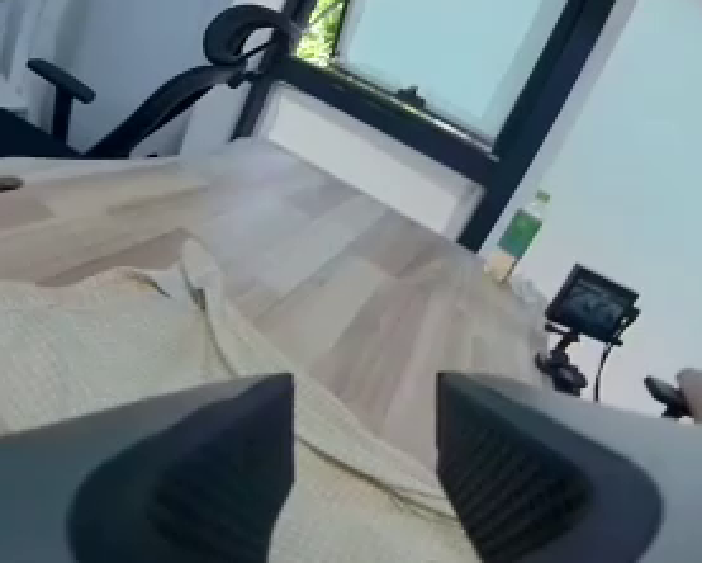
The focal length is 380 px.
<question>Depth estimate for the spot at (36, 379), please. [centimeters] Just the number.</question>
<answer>22.4</answer>
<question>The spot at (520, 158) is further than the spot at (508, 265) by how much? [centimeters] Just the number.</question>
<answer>26.1</answer>
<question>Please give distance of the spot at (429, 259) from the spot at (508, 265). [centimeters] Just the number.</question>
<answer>17.5</answer>
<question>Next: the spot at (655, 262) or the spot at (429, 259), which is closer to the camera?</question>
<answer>spot at (429, 259)</answer>
